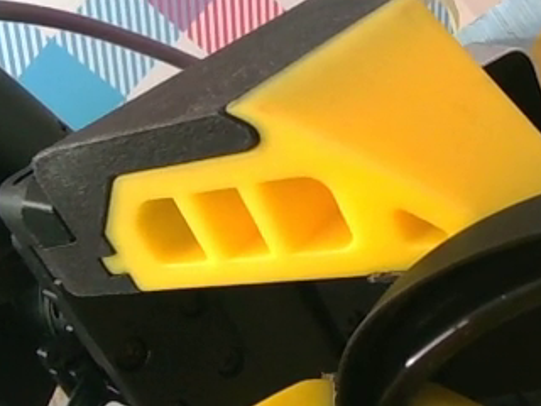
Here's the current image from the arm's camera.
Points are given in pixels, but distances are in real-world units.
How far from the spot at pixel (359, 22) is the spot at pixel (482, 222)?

35 millimetres

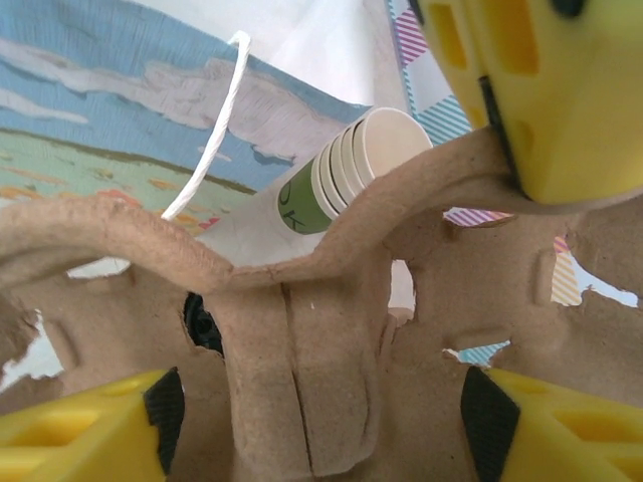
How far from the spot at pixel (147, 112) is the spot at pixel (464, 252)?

167 millimetres

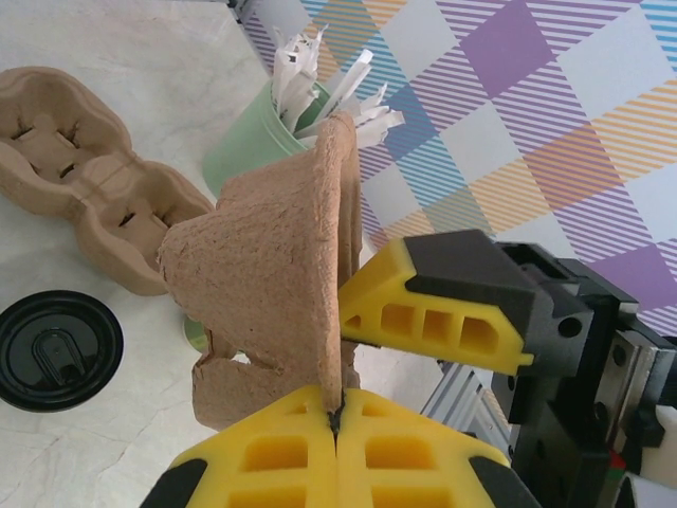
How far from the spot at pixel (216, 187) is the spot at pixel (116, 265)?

196 millimetres

